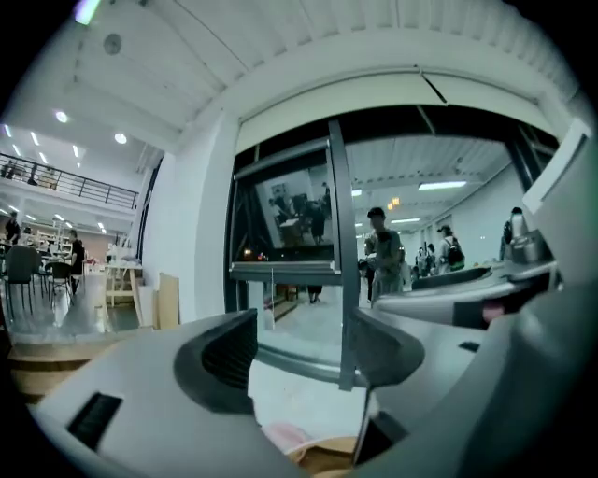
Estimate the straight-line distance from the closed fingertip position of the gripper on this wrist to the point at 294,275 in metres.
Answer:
0.700

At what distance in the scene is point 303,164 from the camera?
34.82 inches

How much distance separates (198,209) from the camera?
0.852 metres

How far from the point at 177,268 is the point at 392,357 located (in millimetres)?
1350

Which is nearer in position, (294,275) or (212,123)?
(294,275)

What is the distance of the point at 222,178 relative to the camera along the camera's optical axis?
1024mm

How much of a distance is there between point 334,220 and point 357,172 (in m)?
2.486

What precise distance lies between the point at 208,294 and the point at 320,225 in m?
0.890

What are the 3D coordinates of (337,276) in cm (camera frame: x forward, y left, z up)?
(68.8, -20.3, -18.3)

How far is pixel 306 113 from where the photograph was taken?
0.817 m

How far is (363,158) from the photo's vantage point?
2139mm

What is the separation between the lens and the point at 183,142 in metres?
1.362

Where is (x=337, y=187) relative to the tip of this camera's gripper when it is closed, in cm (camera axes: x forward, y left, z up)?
(60.5, -20.7, 34.3)

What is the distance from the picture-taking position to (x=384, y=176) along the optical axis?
263.6cm

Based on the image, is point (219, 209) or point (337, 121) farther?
point (219, 209)

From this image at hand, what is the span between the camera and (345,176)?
702 millimetres

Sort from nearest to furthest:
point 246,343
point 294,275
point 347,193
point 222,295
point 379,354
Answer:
point 379,354
point 246,343
point 347,193
point 294,275
point 222,295

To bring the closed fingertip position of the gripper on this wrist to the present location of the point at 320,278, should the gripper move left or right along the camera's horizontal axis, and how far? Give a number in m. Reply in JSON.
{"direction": "right", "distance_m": 0.115}

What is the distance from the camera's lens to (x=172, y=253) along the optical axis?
1.013m

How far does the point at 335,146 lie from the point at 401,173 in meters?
2.706

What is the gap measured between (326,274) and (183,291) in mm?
1033

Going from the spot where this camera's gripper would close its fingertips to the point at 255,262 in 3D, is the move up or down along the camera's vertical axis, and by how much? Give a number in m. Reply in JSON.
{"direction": "down", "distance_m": 0.095}

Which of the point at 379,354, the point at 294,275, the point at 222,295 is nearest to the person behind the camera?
the point at 379,354

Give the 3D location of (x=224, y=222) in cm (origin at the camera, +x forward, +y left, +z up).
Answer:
(104.1, 58.0, 14.5)

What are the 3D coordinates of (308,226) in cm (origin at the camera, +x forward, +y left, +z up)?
(82.9, -6.6, 8.6)

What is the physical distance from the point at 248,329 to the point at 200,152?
1.549 meters

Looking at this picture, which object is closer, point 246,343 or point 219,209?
point 246,343
